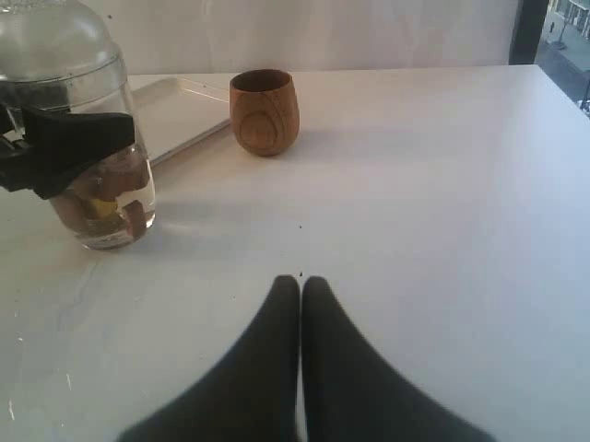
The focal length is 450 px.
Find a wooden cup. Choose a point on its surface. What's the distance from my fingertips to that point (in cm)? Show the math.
Where the fingertips would meet: pixel (299, 329), depth ≈ 12.0 cm
Wooden cup: pixel (263, 98), depth ≈ 43.4 cm
Ahead = object depth - fingertip depth = 43.4 - 12.0 = 31.4 cm
Right of the fingertips ≈ -3.1 cm
Down from the fingertips ≈ -13.2 cm
Total distance = sqrt(ahead^2 + right^2 + down^2) = sqrt(31.4^2 + (-3.1)^2 + (-13.2)^2) = 34.2 cm
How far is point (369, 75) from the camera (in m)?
0.663
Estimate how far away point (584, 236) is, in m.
0.350
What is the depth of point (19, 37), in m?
0.252
